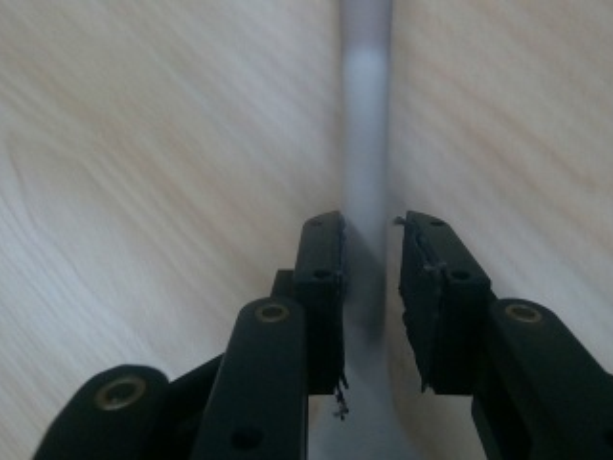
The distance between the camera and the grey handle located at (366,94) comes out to 124 mm.
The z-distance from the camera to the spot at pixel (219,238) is 134 mm.
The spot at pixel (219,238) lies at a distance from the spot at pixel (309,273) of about 63 mm.
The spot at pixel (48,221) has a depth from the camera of 134 mm.
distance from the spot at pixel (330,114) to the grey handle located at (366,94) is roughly 24 mm
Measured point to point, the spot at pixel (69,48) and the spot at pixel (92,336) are 100 mm apart.
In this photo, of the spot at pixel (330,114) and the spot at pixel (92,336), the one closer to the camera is the spot at pixel (92,336).
